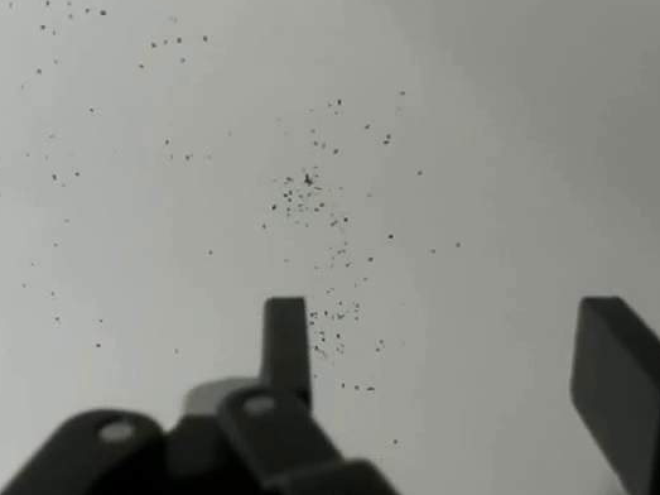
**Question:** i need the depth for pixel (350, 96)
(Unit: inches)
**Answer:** approx. 14 in

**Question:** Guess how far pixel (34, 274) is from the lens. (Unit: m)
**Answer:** approx. 0.37 m

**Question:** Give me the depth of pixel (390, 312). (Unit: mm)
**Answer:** approx. 377 mm

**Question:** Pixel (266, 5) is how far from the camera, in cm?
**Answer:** approx. 34 cm

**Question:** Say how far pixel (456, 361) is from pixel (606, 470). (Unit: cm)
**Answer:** approx. 8 cm

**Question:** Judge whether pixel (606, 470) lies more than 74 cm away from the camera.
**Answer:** no

